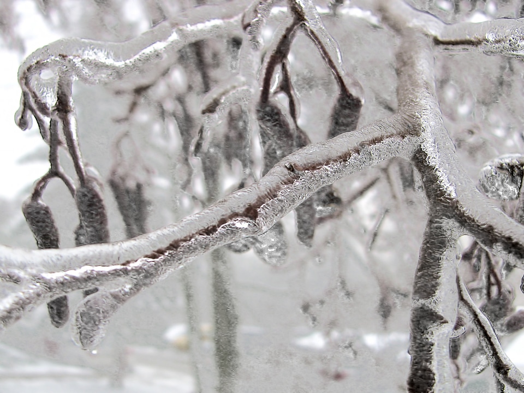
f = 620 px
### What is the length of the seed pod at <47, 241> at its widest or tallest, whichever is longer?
approx. 0.033 m

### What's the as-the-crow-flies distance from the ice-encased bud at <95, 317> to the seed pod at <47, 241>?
approx. 0.055 m

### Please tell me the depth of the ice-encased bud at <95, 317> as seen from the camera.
approx. 0.112 m

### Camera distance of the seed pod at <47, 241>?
approx. 0.160 m

